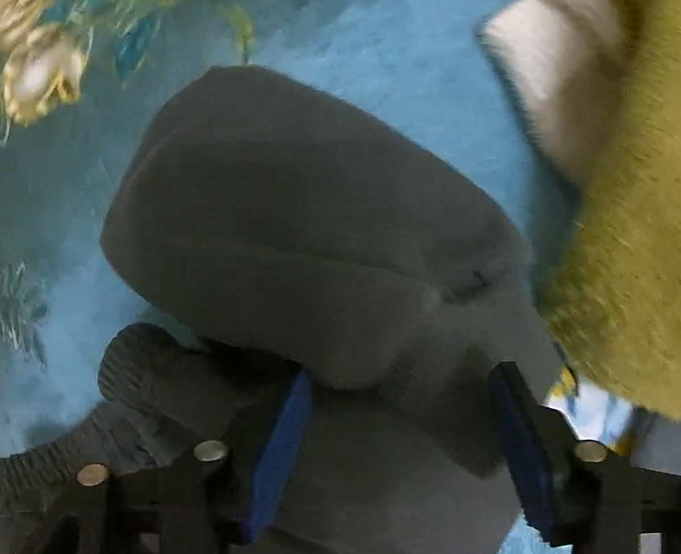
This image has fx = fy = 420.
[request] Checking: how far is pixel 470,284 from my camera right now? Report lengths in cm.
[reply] Looks like 12.7 centimetres.
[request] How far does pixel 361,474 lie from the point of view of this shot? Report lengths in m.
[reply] About 0.130 metres.
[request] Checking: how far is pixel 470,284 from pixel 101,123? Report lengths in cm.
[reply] Straight line: 25.4 centimetres.
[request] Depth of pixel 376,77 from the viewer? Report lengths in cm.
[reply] 20.3 centimetres or so.
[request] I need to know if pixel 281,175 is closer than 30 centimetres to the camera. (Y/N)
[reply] Y
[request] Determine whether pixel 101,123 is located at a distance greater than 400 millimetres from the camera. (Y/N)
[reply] N
